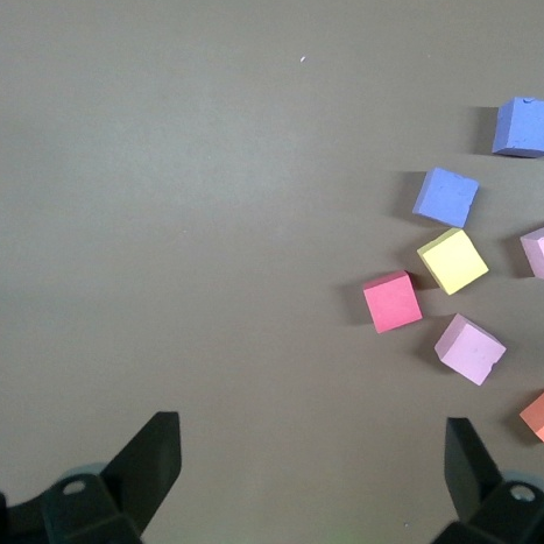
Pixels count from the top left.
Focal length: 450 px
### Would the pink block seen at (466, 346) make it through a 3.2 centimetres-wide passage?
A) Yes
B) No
B

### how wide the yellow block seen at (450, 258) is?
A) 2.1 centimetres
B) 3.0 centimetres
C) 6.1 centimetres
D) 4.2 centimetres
C

